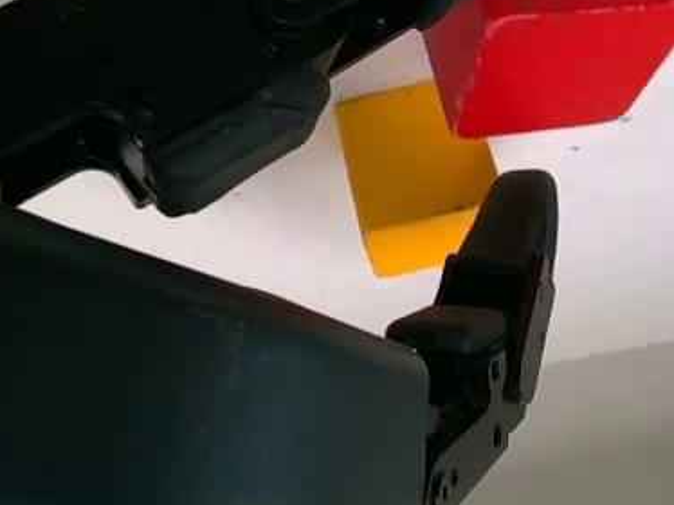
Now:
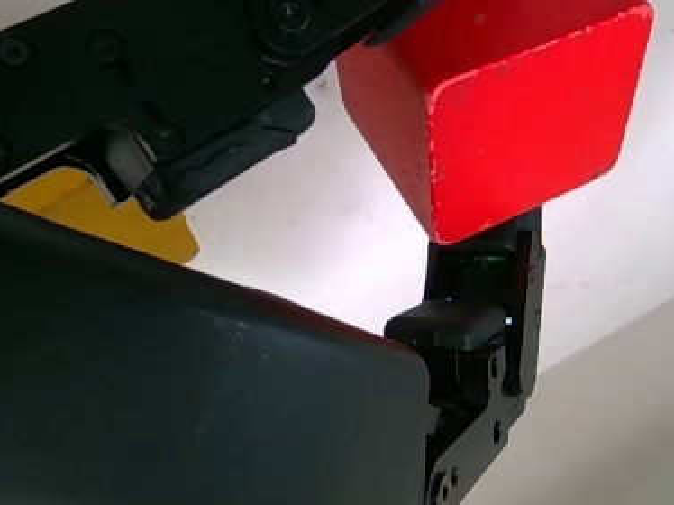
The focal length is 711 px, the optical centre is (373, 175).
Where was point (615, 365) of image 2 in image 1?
out of view
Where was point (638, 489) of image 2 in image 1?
out of view
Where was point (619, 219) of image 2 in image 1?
out of view
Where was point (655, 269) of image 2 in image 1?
out of view
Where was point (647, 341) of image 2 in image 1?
out of view
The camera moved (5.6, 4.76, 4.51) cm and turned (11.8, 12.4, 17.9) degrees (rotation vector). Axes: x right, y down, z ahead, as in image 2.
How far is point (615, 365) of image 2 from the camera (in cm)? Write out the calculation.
In image 1: out of view, so can't triangulate
Estimated depth: about 102.3 cm
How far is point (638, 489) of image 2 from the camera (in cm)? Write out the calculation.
In image 1: out of view, so can't triangulate
Estimated depth: about 92.4 cm
